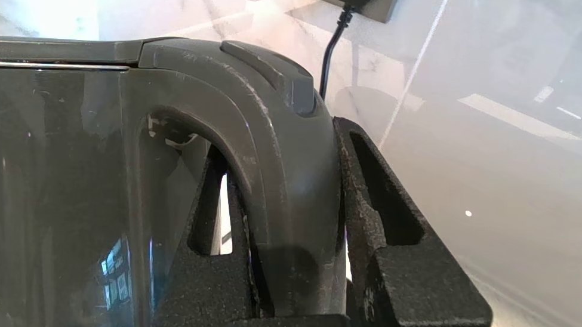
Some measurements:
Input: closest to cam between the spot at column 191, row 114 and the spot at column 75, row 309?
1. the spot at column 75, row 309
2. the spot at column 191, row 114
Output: 2
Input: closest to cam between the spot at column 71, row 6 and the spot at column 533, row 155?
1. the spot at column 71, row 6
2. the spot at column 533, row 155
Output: 2
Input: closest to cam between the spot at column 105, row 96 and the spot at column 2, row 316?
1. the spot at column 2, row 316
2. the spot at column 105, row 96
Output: 2
